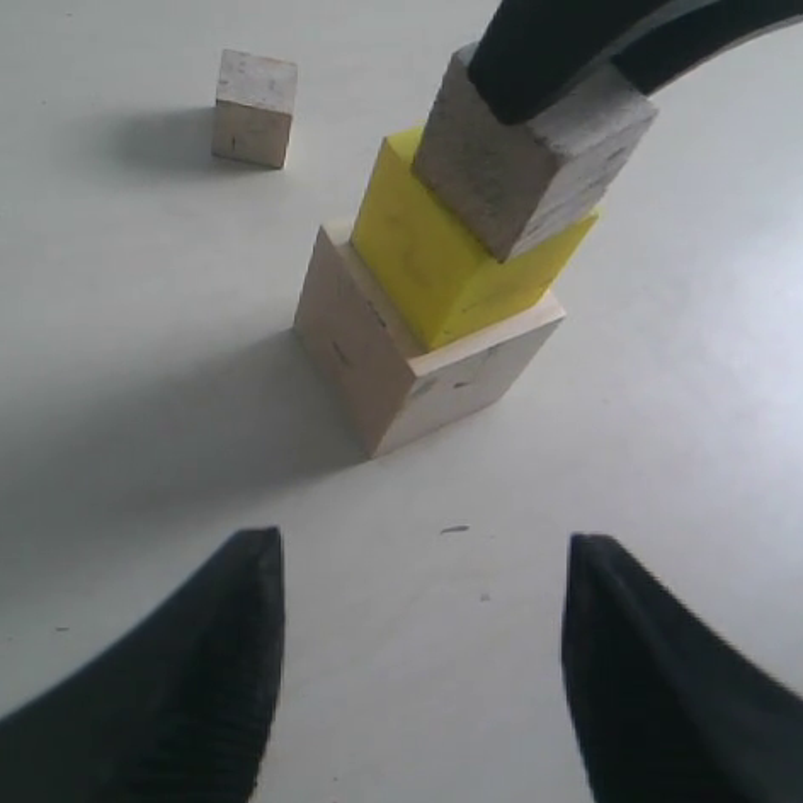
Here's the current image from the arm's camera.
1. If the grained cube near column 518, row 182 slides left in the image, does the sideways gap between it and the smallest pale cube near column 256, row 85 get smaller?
yes
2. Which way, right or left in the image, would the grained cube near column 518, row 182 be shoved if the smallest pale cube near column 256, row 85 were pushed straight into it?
right
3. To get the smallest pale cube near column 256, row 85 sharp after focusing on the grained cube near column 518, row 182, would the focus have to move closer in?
no
